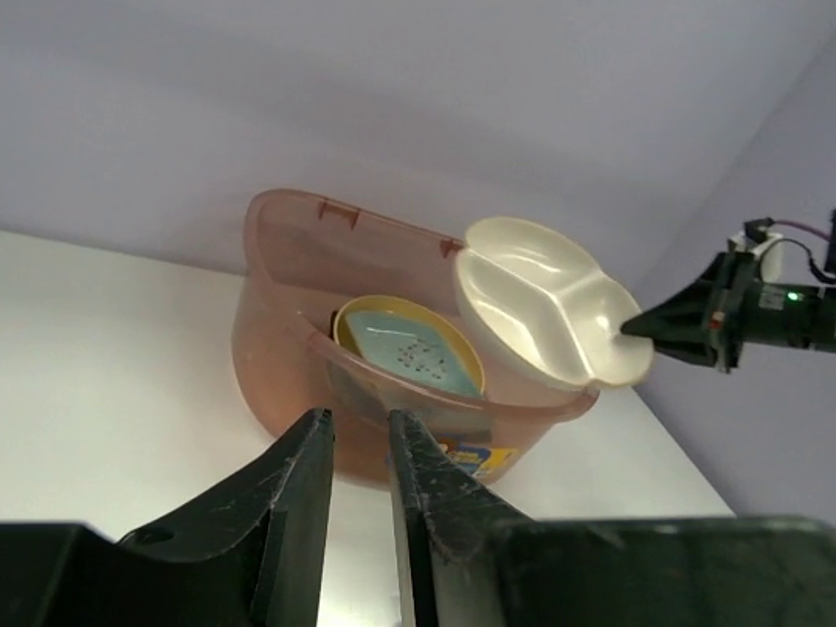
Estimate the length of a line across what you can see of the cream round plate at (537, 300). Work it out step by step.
Actual span: about 20.2 cm
Edge pixels: (464, 250), (644, 374)
Span in the image = sqrt((644 - 464)^2 + (374 - 250)^2) = 219 px
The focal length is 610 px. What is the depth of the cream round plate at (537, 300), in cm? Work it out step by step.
Distance = focal length * actual span / span in the image = 610 * 20.2 / 219 = 56.3 cm
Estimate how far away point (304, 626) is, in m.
0.105
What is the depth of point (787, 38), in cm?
82.7
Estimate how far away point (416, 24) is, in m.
0.667
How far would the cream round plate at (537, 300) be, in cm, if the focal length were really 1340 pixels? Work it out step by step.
Distance = focal length * actual span / span in the image = 1340 * 20.2 / 219 = 123.6 cm
